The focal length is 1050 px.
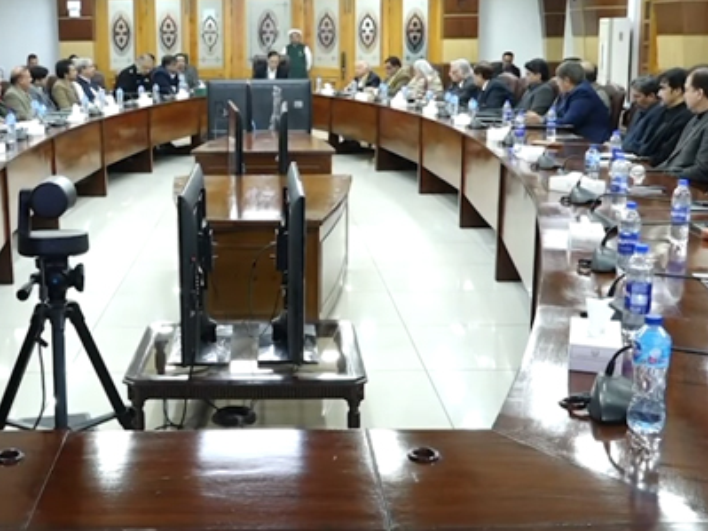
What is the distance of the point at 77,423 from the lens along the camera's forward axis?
334cm

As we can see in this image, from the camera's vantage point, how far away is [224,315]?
14.4ft

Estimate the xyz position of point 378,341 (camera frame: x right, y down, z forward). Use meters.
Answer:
(0.10, 0.32, 4.48)

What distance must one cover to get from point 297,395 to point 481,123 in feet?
16.5

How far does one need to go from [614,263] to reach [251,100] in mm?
4414

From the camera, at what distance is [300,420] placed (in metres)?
3.57

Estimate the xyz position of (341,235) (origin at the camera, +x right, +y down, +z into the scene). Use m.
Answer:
(-0.06, -0.15, 5.22)

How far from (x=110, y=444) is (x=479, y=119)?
20.3 feet

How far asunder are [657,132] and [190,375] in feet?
13.5

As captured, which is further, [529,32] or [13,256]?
[529,32]

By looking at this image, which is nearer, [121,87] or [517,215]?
[517,215]

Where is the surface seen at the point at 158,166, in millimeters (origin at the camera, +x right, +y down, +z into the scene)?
(-1936, -987, 10334)

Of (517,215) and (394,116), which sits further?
(394,116)

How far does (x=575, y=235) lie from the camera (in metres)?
3.51

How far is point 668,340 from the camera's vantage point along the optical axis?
2118mm

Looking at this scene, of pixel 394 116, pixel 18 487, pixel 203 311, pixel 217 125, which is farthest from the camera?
pixel 394 116

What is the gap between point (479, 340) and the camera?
4549 millimetres

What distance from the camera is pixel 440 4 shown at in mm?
16829

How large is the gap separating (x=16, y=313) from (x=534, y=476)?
3.64 meters

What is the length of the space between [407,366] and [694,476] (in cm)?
246

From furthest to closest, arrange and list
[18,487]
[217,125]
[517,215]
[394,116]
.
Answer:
[394,116] → [217,125] → [517,215] → [18,487]

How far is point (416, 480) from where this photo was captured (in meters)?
1.70

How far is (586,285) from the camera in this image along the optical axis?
2.97 metres
